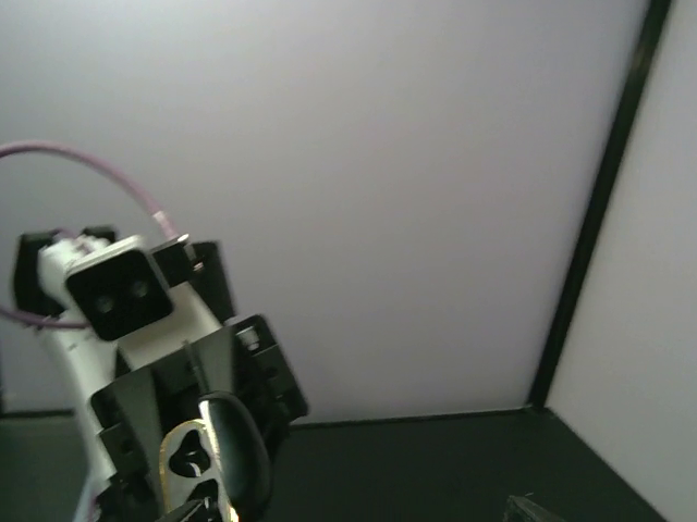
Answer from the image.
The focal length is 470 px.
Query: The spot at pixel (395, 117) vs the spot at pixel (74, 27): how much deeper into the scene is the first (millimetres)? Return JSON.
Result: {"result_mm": 139}
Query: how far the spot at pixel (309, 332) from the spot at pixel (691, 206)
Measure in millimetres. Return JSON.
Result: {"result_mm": 635}
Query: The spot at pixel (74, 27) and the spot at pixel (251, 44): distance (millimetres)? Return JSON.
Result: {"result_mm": 224}
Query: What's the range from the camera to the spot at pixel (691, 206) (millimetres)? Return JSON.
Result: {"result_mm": 714}
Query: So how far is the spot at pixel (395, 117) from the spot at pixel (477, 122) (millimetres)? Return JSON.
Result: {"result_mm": 142}
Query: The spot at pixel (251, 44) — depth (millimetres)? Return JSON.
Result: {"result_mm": 654}
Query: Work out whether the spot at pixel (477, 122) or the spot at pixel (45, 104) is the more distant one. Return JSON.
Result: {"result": "spot at pixel (477, 122)"}
